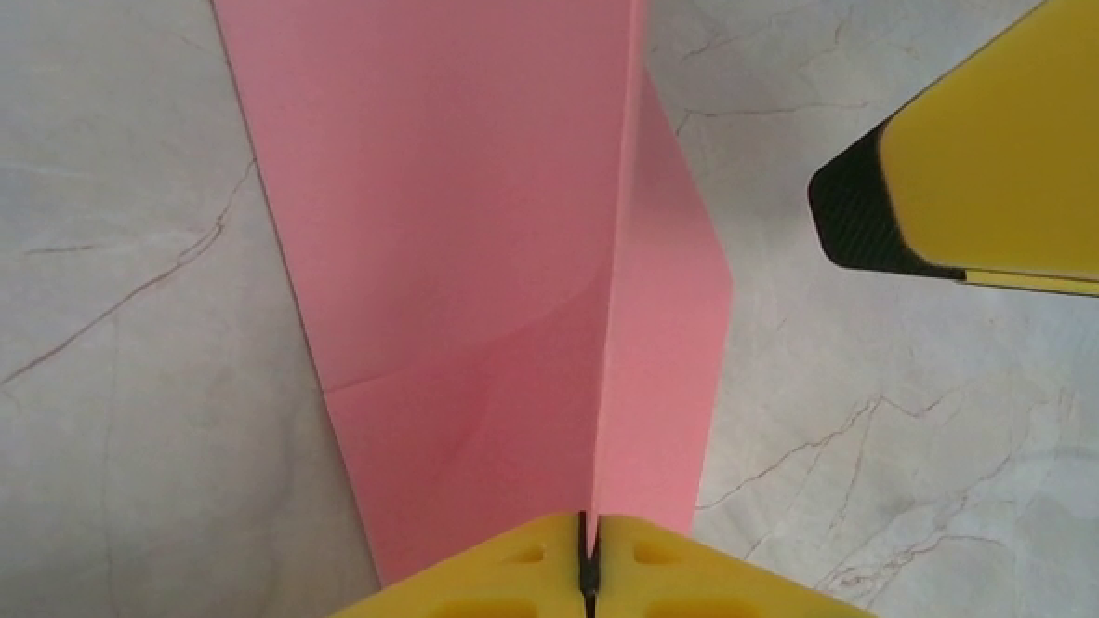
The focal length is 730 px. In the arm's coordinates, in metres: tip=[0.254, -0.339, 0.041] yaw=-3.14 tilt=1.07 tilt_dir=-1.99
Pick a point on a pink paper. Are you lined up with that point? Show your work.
Pink paper: at (432, 8)
Spot straight below the gripper: (497, 571)
Offset right in the image ≈ -0.023 m
Offset up in the image ≈ 0.098 m
Image right, in the arm's axes = (cos(yaw), sin(yaw)) = (cos(-3.14), sin(-3.14)) = (-1.000, -0.002)
Image up, in the arm's axes = (-sin(yaw), cos(yaw)) = (0.002, -1.000)
Move = offset right × image right + offset up × image up = -0.023 × (-1.000, -0.002) + 0.098 × (0.002, -1.000) = (0.023, -0.098) m
New position = tip + move = (0.254, -0.339) + (0.023, -0.098) = (0.277, -0.437) m
Distance to move = √(0.023² + (-0.098)²) = 0.101 m
Lined up (within 0.02 m)? 0.101 ≥ 0.02, so no
